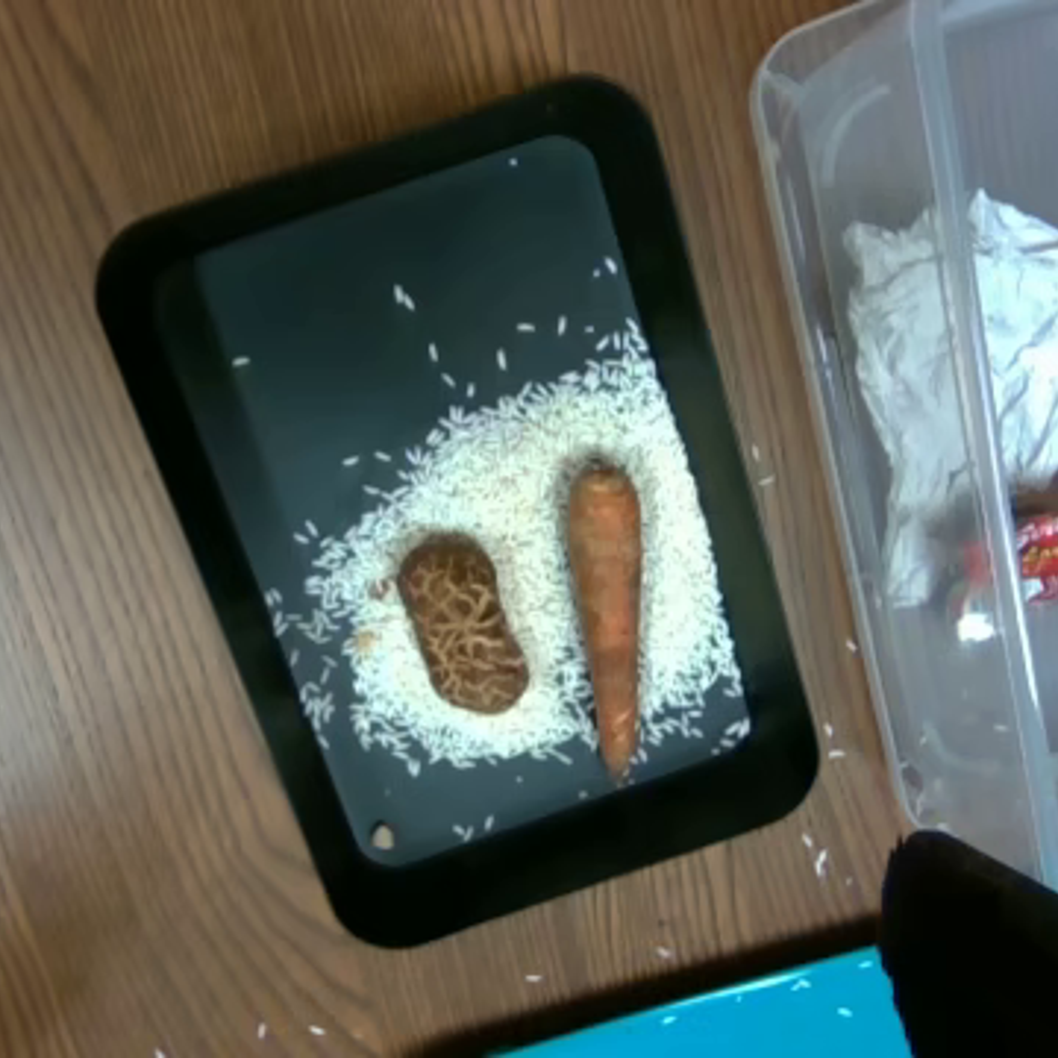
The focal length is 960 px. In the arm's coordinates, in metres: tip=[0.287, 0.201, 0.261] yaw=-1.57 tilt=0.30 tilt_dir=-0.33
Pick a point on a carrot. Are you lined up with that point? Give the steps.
Carrot: pixel (601, 509)
Spot straight below the gripper: (358, 498)
Offset right in the image ~ 0.084 m
Offset up in the image ~ 0.000 m
Image right, in the arm's axes = (cos(yaw), sin(yaw)) = (cos(-1.57), sin(-1.57)) = (0.001, -1.000)
Image up, in the arm's axes = (-sin(yaw), cos(yaw)) = (1.000, 0.001)
Move = offset right * image right + offset up * image up = 0.084 * (0.001, -1.000) + 0.000 * (1.000, 0.001) = (0.000, -0.084) m
Target = tip + move = (0.287, 0.201) + (0.000, -0.084) = (0.287, 0.117) m
Length of the move = sqrt(0.000**2 + (-0.084)**2) = 0.084 m
Lined up (within 0.02 m)? 0.084 >= 0.02, so no
